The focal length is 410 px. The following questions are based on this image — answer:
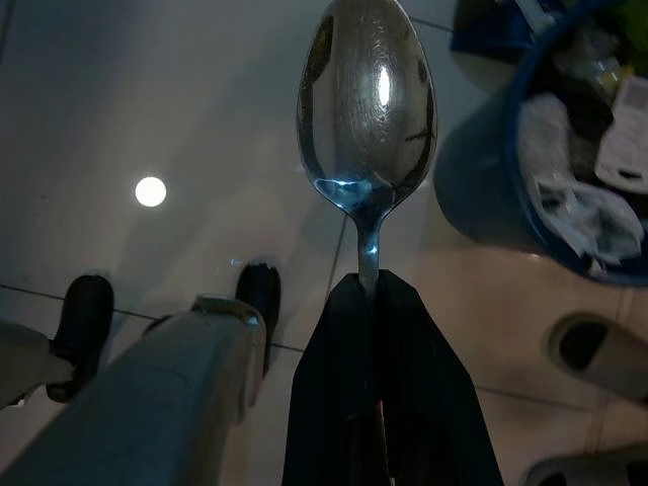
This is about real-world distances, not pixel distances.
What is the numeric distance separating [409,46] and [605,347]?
0.826m

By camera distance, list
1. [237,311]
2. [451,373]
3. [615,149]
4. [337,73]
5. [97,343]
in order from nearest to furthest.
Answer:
[451,373] < [337,73] < [237,311] < [615,149] < [97,343]

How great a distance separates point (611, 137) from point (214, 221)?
52.6 cm

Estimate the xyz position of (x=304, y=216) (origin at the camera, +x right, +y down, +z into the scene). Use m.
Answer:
(-0.036, -0.037, 0.660)

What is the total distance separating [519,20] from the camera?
2.115 feet

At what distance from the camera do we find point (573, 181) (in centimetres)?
42.9

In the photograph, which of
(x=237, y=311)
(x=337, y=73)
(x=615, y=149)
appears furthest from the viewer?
(x=615, y=149)

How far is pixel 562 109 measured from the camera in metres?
0.420

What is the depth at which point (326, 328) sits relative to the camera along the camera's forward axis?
0.090 meters

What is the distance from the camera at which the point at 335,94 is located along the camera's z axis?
115 millimetres

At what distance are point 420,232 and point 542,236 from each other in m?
0.272

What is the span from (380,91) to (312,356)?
0.073 metres

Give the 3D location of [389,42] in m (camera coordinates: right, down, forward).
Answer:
(0.017, -0.053, 0.110)

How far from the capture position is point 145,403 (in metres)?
0.166

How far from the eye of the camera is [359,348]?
0.077 m

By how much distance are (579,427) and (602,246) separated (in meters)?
0.491

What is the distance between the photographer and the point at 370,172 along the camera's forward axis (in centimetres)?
11.5

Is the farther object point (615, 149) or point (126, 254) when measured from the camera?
point (126, 254)

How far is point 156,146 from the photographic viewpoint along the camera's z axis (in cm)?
63.9

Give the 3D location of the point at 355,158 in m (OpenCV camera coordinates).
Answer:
(0.008, -0.022, 0.115)

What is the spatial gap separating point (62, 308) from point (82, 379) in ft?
0.370

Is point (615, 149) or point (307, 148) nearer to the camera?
point (307, 148)

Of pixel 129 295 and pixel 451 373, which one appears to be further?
pixel 129 295
